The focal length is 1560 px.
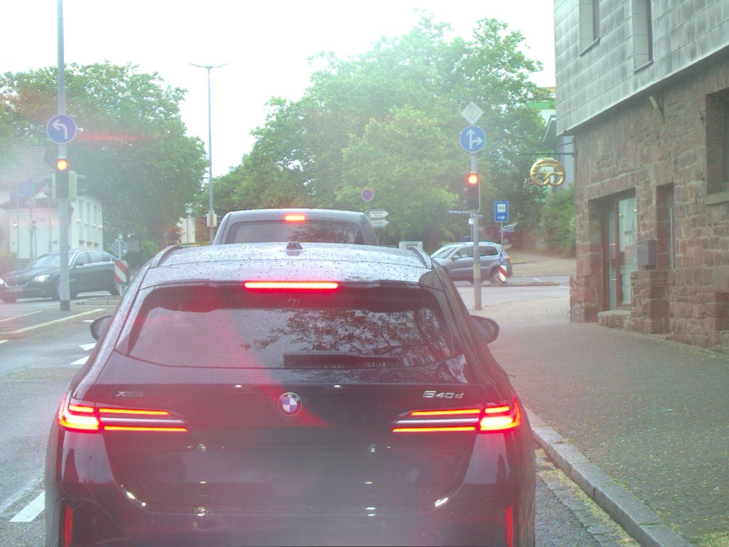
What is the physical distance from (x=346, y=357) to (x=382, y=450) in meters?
0.34

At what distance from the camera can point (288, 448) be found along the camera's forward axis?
530 cm

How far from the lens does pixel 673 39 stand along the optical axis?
20083mm

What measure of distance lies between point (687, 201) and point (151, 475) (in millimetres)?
17075

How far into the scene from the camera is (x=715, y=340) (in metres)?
19.0

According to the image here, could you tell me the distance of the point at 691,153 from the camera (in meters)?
20.4

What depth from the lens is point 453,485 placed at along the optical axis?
210 inches

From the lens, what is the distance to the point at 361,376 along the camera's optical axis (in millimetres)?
5338

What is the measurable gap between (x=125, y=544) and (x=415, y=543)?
98 centimetres

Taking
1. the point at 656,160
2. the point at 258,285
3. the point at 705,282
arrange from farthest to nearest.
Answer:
the point at 656,160 → the point at 705,282 → the point at 258,285

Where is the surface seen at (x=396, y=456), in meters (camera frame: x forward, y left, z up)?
(5.30, -0.11, -0.62)

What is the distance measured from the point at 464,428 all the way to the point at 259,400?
2.34 ft

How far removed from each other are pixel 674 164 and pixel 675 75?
1.57 metres

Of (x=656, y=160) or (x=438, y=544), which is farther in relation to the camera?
(x=656, y=160)

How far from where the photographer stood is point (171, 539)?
5238 mm

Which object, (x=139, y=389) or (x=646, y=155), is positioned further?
(x=646, y=155)

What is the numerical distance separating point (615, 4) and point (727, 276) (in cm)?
640

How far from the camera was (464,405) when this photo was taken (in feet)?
17.6

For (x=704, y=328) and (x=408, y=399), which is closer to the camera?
(x=408, y=399)

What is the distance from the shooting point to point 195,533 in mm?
5290

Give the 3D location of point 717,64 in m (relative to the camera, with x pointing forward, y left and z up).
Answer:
(18.81, -4.25, 2.50)

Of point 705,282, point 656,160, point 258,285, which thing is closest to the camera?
point 258,285

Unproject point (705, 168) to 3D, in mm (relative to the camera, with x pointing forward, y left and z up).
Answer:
(19700, -4298, 1311)
